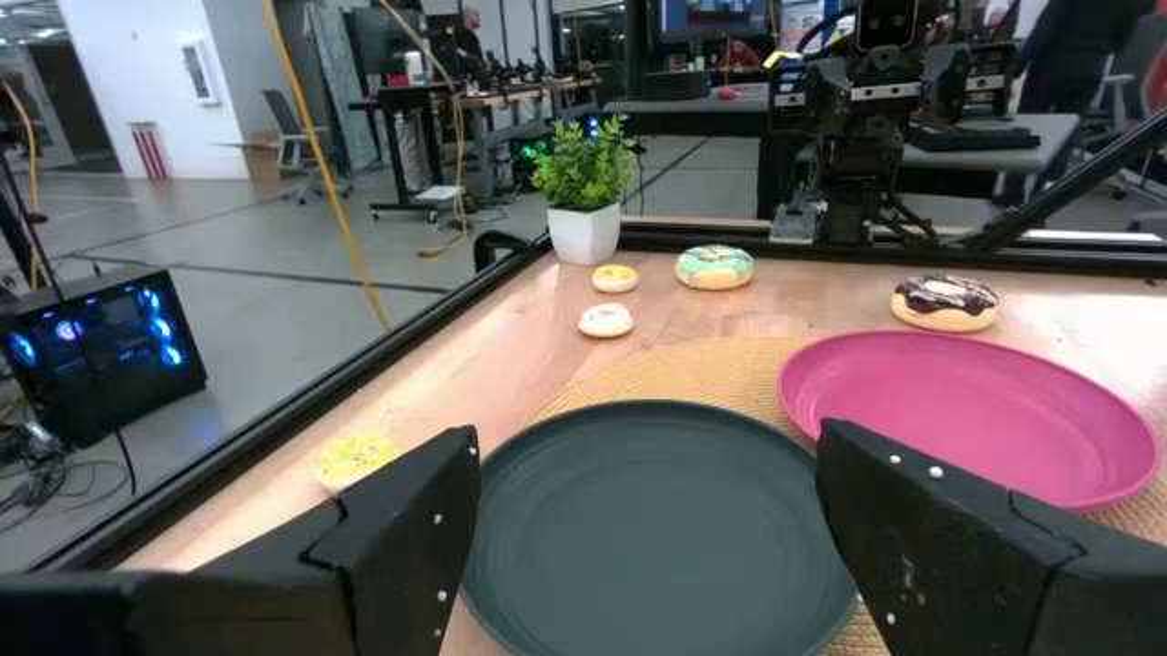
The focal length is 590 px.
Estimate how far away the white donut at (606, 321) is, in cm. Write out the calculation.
Physical size ≈ 5.0 cm
Edge pixels: (578, 324), (632, 317)
Size in the image = √((632 − 578)² + (324 − 317)²) = 54 px
Depth = focal length × physical size / size in the image = 590 × 5.0 / 54 = 54.6 cm
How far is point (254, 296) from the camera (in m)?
3.316
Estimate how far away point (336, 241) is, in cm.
406.4
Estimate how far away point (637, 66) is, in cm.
121.6
